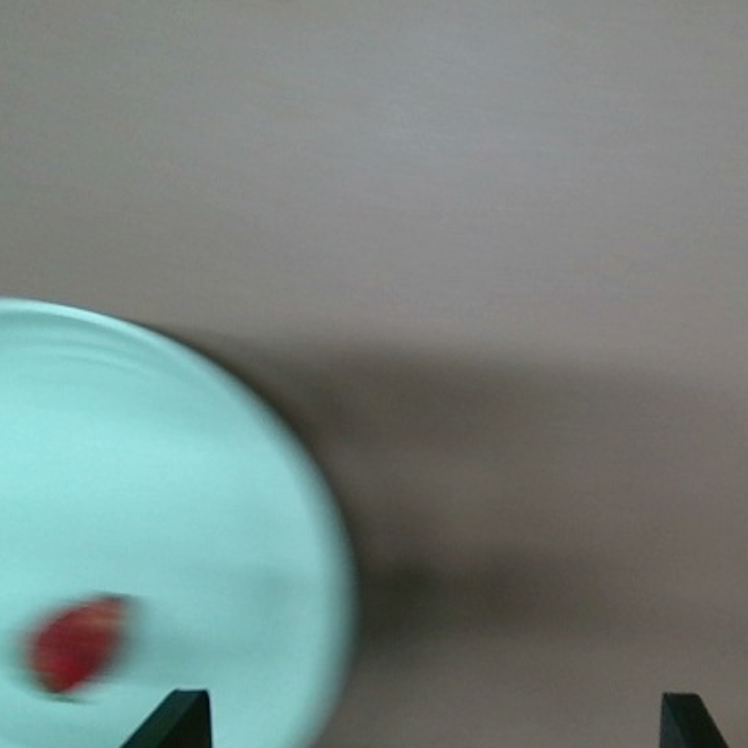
What's the image-vertical offset of the pale mint plate @ (55, 457) from the gripper's line in the wrist camera?
(1) 1.6 inches up
(2) 1.6 inches down
Answer: 1
which way to nudge the arm for the pale mint plate @ (55, 457), left or right
(1) left
(2) right
Answer: 1
Whether the red strawberry @ (73, 647) is to the gripper's right.
(1) Yes
(2) No
Answer: 2
